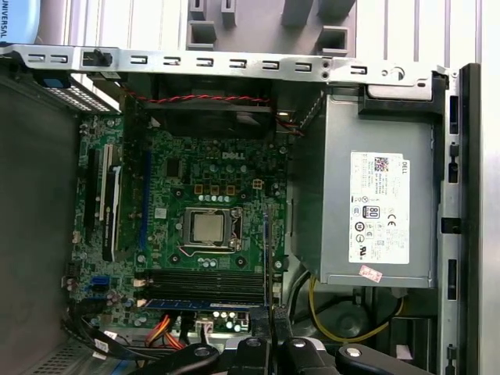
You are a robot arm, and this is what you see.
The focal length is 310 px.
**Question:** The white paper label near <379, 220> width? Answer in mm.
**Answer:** 42

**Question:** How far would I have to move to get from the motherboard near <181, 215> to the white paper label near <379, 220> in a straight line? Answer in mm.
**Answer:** 218

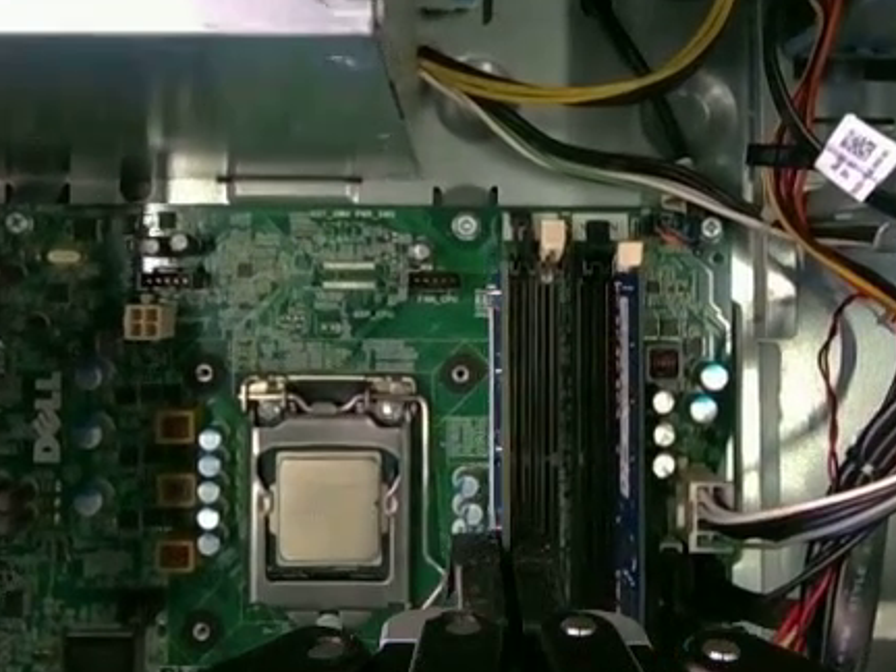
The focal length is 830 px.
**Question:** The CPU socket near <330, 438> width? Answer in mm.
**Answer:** 45

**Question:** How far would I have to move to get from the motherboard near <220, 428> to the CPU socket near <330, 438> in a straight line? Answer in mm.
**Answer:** 32

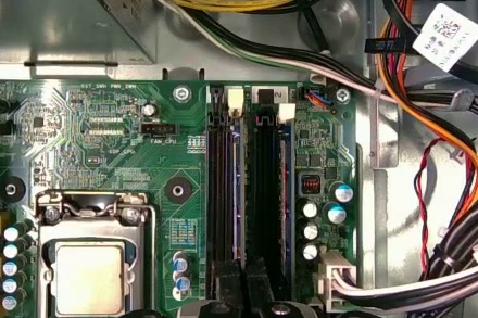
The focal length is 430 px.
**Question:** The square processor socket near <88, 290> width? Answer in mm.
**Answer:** 30

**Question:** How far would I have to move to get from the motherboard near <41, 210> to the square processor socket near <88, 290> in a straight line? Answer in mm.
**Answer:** 40

